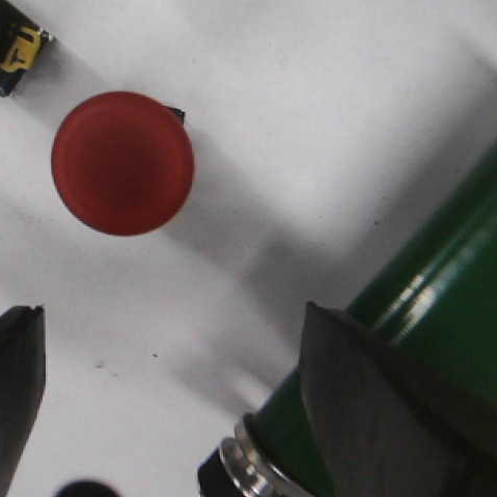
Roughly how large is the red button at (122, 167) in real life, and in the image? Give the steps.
True size ≈ 3.8 cm
Opposite edges: (122, 92), (122, 235)
Size in pixels = 235 - 92 = 143 px
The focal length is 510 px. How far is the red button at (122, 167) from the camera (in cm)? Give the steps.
Depth = focal length × true size / size in pixels = 510 × 3.8 / 143 = 13.6 cm
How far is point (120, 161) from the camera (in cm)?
13.4
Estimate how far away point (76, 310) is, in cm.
22.2
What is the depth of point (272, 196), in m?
0.212
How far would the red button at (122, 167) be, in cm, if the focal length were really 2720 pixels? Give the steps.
Depth = focal length × true size / size in pixels = 2720 × 3.8 / 143 = 72.3 cm
